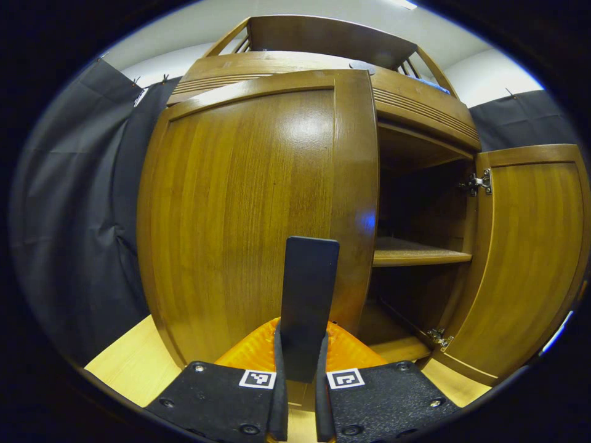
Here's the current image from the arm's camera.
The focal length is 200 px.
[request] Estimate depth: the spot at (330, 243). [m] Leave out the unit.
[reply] 0.110
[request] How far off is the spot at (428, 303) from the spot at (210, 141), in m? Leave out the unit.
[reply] 0.538
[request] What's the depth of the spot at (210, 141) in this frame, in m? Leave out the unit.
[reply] 0.176
